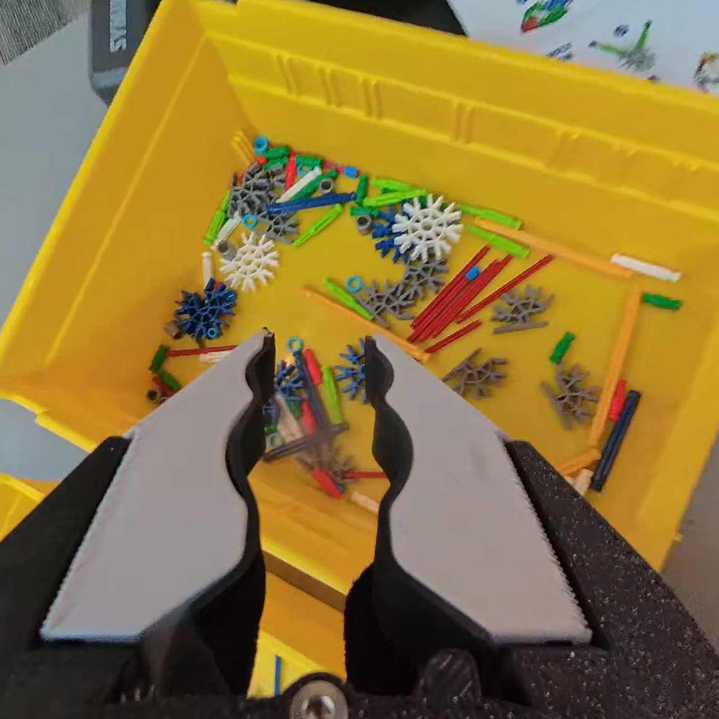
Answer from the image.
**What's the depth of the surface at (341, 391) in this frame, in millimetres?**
285 millimetres

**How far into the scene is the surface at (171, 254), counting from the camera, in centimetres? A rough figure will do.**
29 centimetres

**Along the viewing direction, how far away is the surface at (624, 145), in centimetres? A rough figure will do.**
22 centimetres

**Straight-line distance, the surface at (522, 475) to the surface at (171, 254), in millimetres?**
259 millimetres

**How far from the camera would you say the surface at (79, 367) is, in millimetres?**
257 millimetres

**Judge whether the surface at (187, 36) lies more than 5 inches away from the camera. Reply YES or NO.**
YES

